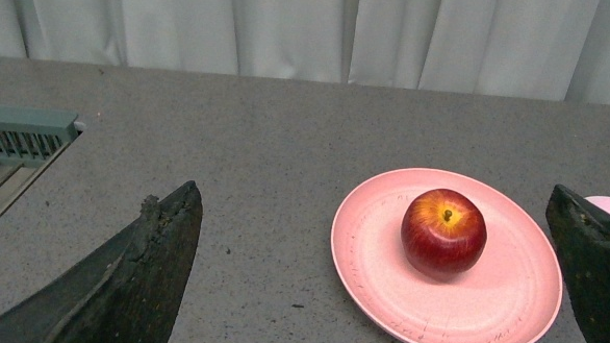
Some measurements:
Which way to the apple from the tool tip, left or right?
My answer: right.
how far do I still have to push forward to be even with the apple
The apple is 7.8 inches ahead.
